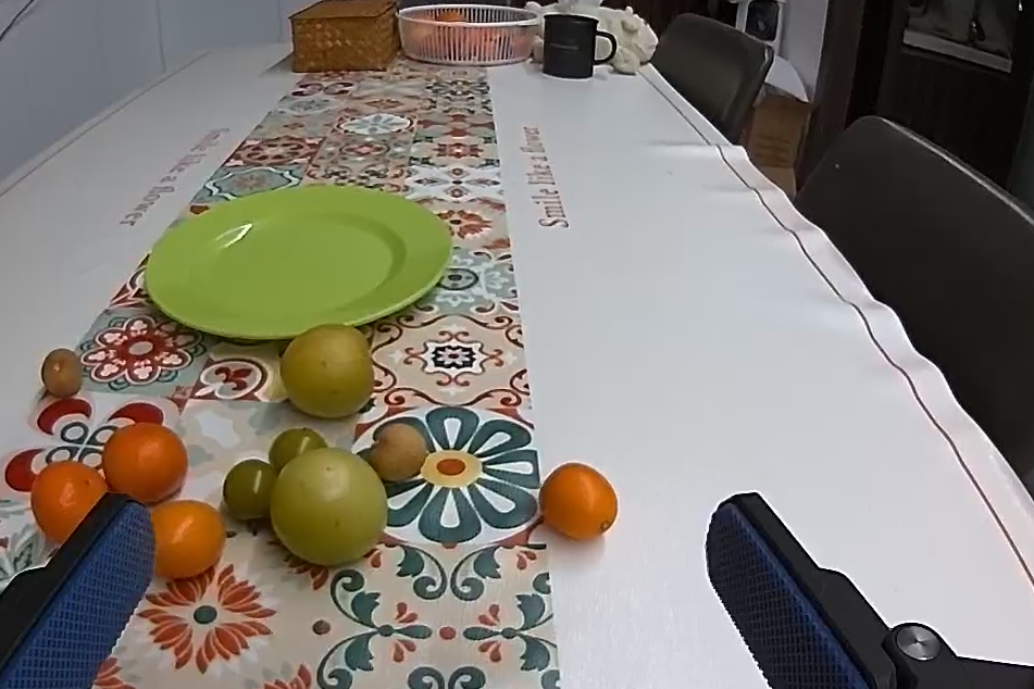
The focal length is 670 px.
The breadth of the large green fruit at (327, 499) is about 4.7 cm.
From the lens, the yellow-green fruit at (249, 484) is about 27.9 cm away.
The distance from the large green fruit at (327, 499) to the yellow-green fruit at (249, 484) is 4.7 cm.
